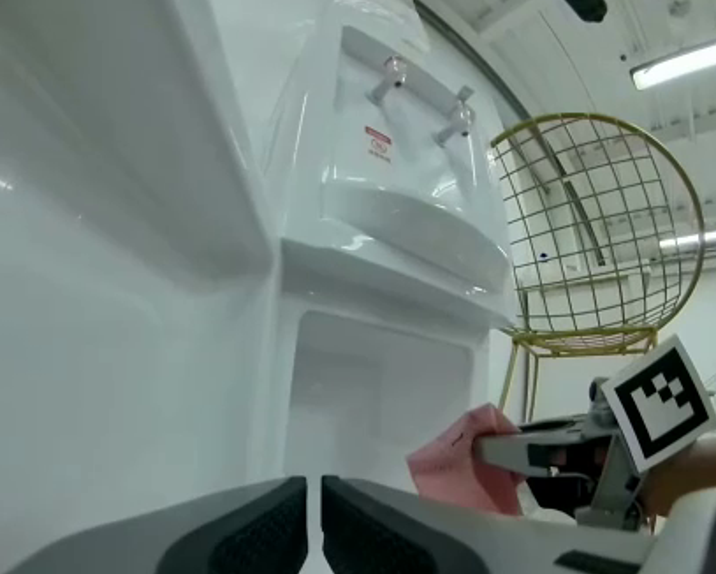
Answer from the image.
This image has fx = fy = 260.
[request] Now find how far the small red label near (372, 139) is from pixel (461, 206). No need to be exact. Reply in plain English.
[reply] The real-world distance between pixel (461, 206) and the small red label near (372, 139) is approximately 15 cm.
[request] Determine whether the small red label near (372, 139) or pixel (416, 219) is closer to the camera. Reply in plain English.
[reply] Weighing the small red label near (372, 139) against pixel (416, 219) for camera distance, the nearer is pixel (416, 219).
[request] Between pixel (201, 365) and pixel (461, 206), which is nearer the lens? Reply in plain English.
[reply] The nearer to the camera, of pixel (461, 206) and pixel (201, 365), is pixel (201, 365).
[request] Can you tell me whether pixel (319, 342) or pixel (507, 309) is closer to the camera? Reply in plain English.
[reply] Of pixel (319, 342) and pixel (507, 309), the camera is closer to pixel (507, 309).
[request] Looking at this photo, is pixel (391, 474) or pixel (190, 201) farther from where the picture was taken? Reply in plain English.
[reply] Checking pixel (391, 474) against pixel (190, 201), the farther from the camera turns out to be pixel (391, 474).
